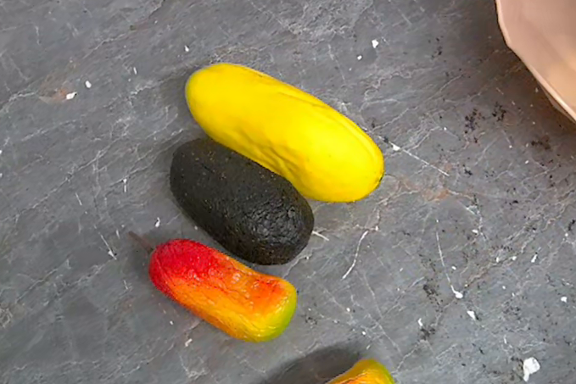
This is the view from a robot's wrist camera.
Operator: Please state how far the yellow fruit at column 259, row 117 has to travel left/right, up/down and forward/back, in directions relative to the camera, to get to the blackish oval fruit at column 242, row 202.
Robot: 1.0 centimetres left, then 4.5 centimetres down, then 1.3 centimetres back.
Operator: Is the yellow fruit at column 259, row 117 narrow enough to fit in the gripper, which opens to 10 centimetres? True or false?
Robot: True.
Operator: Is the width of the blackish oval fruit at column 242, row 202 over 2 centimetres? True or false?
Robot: True.
